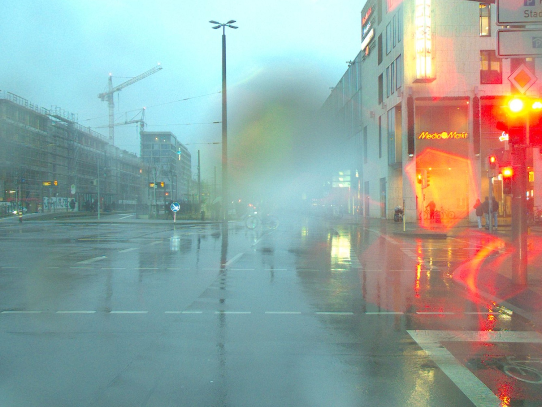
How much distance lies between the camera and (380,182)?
5408cm

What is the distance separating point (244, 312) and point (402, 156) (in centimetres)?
3926

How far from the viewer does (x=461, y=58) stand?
10666 mm

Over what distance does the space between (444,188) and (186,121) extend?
2412 cm

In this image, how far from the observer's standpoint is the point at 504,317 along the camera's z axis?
7.63 m

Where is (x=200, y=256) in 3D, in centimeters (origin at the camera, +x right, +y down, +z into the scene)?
(-475, 343, 3971)

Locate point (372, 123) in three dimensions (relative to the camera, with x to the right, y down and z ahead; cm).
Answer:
(976, -737, 5581)

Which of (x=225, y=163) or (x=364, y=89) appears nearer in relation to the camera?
(x=225, y=163)

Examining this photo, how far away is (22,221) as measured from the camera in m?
41.9

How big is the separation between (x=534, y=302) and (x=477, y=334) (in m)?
2.58

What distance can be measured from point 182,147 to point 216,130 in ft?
8.24

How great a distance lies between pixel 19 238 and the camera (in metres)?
42.0

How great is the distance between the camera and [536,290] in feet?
32.2

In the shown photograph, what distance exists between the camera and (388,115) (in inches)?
1999

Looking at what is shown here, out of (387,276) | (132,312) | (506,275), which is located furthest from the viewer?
(387,276)

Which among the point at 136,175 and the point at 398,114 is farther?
the point at 398,114

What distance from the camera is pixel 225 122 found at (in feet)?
150

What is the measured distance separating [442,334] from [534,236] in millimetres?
18178

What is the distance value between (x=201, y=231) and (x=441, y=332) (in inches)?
1319

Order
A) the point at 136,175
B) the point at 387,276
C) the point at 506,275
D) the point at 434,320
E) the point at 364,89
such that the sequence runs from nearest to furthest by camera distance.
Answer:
the point at 434,320 → the point at 506,275 → the point at 136,175 → the point at 387,276 → the point at 364,89

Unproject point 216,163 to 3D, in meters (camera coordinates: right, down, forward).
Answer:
(-3.69, -2.55, 39.75)

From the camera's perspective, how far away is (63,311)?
804 centimetres

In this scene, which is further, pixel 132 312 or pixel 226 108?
pixel 226 108
